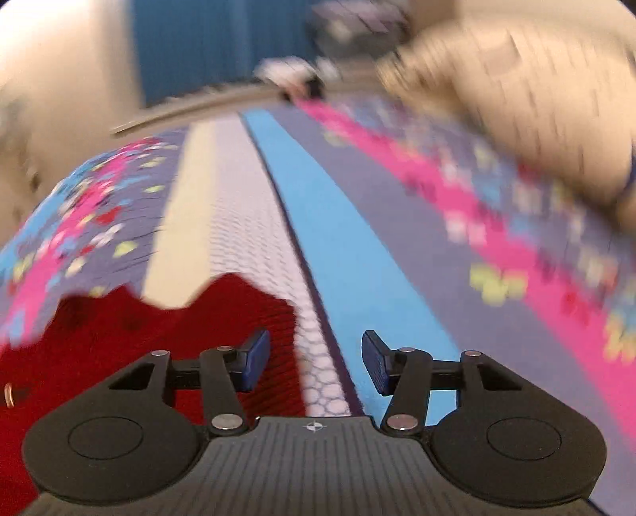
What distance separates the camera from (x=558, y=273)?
0.933ft

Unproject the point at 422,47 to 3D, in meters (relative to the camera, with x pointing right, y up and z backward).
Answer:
(0.396, 0.818, -0.827)

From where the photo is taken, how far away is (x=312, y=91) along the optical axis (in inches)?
58.74

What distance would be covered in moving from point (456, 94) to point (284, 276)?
3.052 ft

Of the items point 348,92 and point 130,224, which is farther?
point 348,92

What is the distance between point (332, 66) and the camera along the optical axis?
158.4 centimetres

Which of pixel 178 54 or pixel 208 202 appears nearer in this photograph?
pixel 208 202

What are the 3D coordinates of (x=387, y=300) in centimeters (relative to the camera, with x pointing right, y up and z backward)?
(6.8, -3.1, -27.3)

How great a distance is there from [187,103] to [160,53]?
0.669 metres

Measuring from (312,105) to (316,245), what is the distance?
37.77 inches

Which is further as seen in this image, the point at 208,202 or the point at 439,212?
the point at 208,202

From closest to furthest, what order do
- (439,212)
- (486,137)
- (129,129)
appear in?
(439,212)
(486,137)
(129,129)

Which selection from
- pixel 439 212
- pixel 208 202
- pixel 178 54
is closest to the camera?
pixel 439 212

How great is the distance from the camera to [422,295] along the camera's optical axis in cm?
27.4

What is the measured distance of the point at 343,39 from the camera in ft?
4.639

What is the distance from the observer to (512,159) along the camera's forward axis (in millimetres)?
582

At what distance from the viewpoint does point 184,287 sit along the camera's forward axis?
30.3 cm

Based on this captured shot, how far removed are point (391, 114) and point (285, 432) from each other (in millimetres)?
1049

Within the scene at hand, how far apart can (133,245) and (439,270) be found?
0.409m

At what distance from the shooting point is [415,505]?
0.112 feet

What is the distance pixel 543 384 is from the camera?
18.2cm

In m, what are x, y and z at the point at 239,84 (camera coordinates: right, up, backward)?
(-0.535, 1.284, -1.760)

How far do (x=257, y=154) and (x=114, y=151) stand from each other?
2.506 ft
